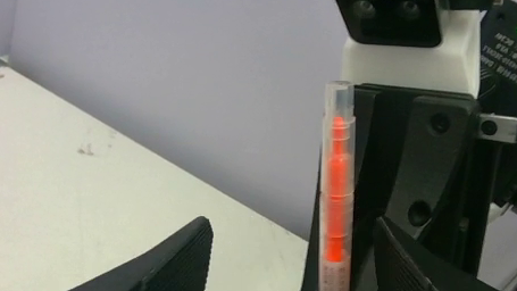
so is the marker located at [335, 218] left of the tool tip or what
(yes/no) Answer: no
